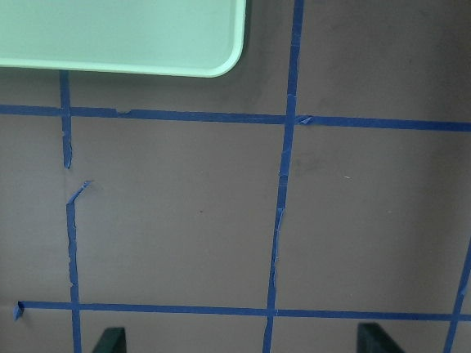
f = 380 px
Which way and how far, horizontally and vertically, to line the fingers up with the green tray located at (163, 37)? -> Left 6 cm, up 20 cm
In the direction the gripper is pointing, how far off is the green tray? -> 25 cm
